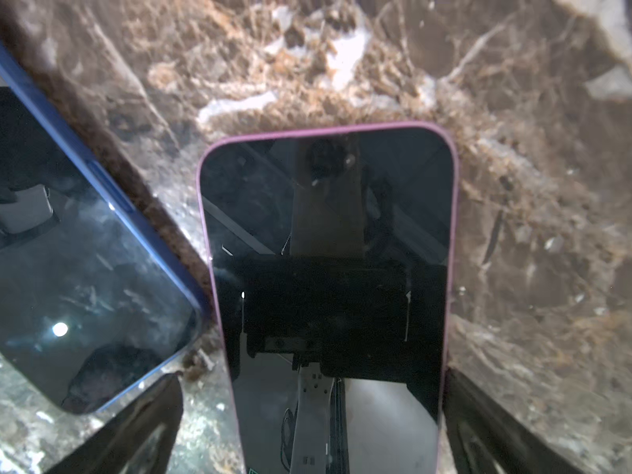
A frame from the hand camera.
[request] Tell me the distance from the camera to the pink-edged phone at column 326, row 287.
[reply] 85 mm
[request] What's the z-distance of pixel column 126, row 91 from the camera?
[reply] 77 mm
[request] Range to pixel column 499, row 213?
[reply] 83 mm
[request] If you measured straight from the pink-edged phone at column 326, row 287 to pixel column 356, row 136 with a ruler, what would you get?
[reply] 43 mm
[request] How far into the scene is pixel column 446, row 15, counting from the camera?
[reply] 72 mm
[request] Tell me the distance from the viewpoint to pixel column 356, row 136.
[reply] 73 mm
[request] distance from pixel column 536, row 57 to pixel column 126, row 91?
[reply] 117 mm
[request] What is the distance between the camera and pixel column 396, row 277?
[reply] 83 mm
